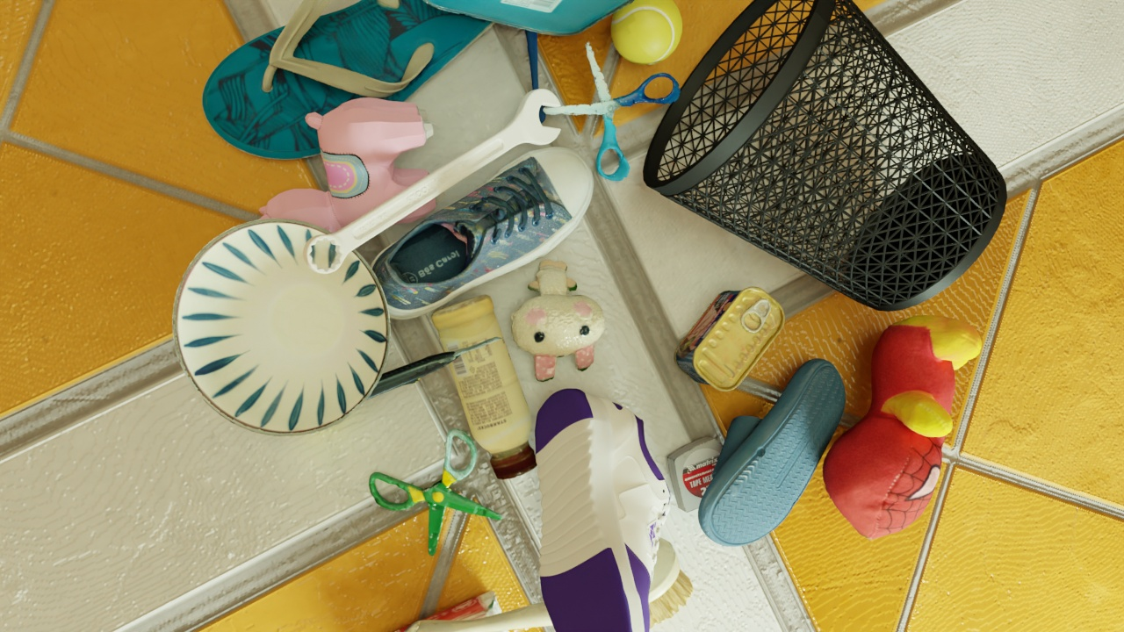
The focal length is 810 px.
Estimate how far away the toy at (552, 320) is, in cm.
73.9
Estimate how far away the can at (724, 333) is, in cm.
76.0
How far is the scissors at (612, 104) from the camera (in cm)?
74.5
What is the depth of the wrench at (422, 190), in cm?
66.8
